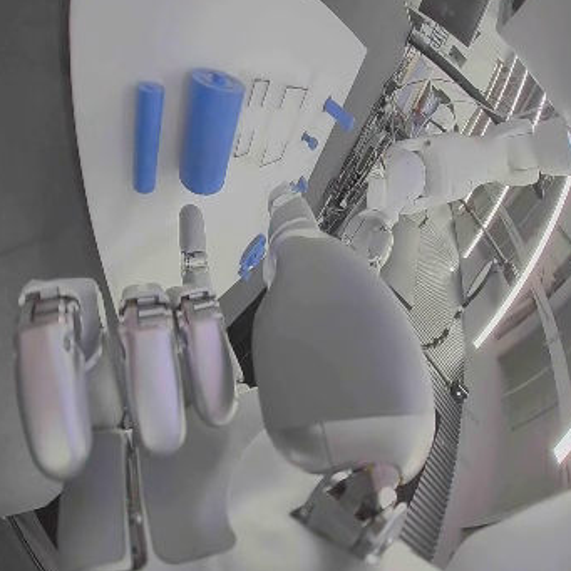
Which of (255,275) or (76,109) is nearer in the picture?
(76,109)

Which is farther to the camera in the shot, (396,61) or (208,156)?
(396,61)

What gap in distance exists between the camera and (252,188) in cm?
25.3

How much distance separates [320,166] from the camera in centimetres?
46.8

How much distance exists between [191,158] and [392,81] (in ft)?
2.345

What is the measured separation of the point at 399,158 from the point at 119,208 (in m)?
0.428

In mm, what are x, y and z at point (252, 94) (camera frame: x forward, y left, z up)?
(150, 23, 120)

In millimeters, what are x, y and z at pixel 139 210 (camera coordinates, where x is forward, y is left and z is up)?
(133, 102, 41)

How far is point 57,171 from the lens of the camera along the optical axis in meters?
0.068

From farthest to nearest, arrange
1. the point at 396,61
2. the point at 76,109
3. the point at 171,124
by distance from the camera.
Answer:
the point at 396,61, the point at 171,124, the point at 76,109

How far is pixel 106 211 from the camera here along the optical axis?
4.27 inches

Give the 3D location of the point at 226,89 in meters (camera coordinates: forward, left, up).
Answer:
(0.097, 0.029, 0.082)

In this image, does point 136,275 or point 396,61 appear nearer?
point 136,275

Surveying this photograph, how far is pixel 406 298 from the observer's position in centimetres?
76.9

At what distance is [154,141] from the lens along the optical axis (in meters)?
0.097

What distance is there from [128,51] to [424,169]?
433mm

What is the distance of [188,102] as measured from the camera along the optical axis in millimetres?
102

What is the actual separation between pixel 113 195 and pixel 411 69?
0.978m

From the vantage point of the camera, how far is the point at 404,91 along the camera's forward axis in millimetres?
670

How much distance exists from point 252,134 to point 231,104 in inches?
3.34

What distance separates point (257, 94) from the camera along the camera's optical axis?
0.155 metres

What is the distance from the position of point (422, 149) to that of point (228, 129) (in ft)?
1.409

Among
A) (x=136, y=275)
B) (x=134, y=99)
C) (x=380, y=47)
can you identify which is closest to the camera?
(x=134, y=99)
